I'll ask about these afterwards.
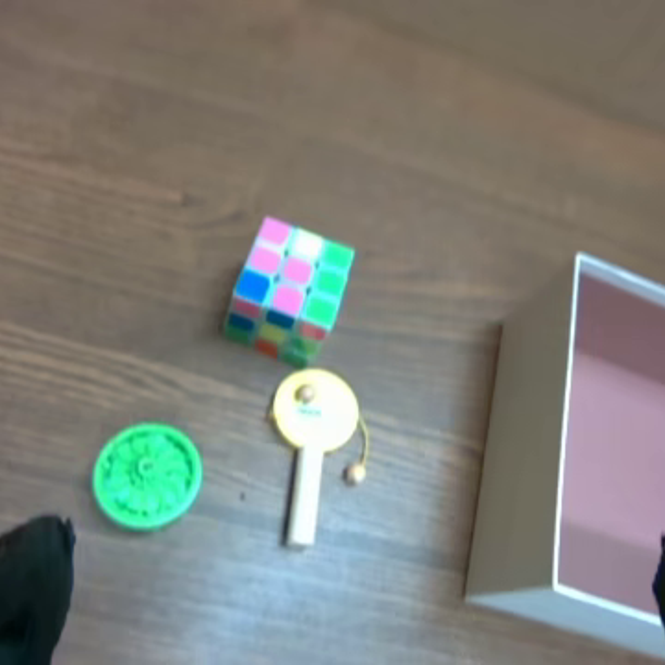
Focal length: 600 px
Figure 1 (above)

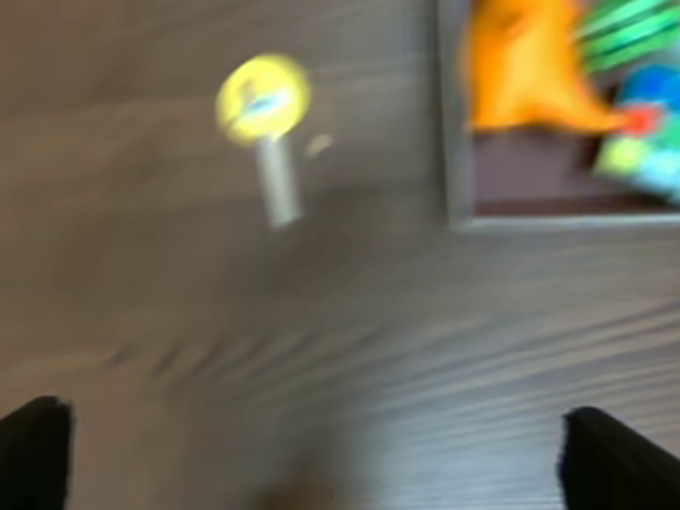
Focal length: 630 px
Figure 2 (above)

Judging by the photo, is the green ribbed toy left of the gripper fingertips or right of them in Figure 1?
left
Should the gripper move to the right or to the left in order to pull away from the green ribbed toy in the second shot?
left
